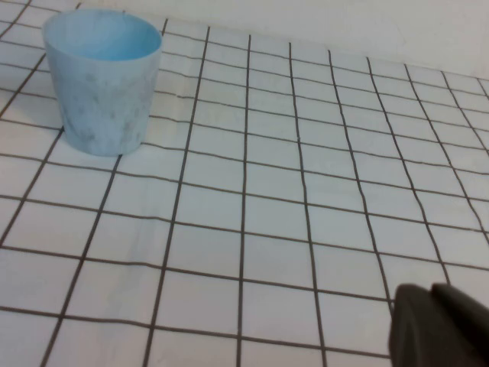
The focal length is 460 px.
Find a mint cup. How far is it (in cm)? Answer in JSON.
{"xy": [104, 53], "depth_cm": 35.5}
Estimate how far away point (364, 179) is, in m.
0.405
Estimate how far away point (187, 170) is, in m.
0.364
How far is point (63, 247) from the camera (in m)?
0.288
